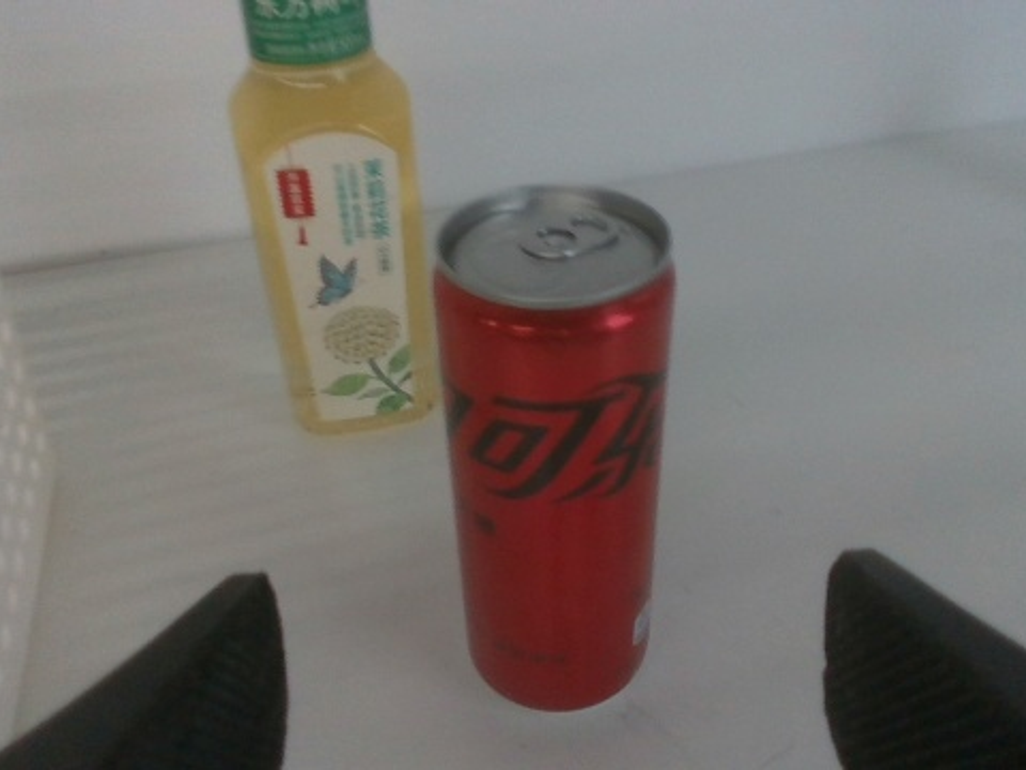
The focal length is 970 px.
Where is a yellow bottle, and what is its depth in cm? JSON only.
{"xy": [336, 236], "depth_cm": 34.0}
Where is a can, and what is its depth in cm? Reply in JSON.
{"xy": [556, 428], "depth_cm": 21.9}
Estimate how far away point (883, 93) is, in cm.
57.6
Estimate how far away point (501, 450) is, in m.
0.227
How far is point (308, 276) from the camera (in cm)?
34.7
